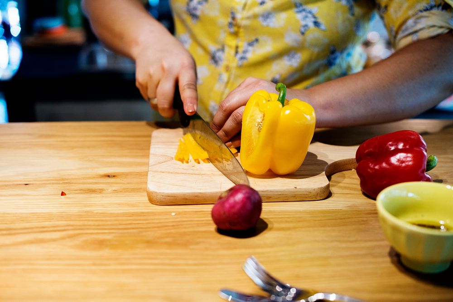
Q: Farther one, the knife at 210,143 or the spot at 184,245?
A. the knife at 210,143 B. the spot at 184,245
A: A
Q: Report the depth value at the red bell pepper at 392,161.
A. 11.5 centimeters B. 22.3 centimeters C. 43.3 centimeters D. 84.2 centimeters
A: D
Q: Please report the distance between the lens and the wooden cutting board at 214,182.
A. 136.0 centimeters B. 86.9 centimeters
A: B
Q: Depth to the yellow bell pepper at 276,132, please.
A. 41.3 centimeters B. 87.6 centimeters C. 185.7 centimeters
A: B
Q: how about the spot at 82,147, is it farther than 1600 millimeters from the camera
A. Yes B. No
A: B
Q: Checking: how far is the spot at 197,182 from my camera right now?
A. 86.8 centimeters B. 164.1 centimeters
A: A
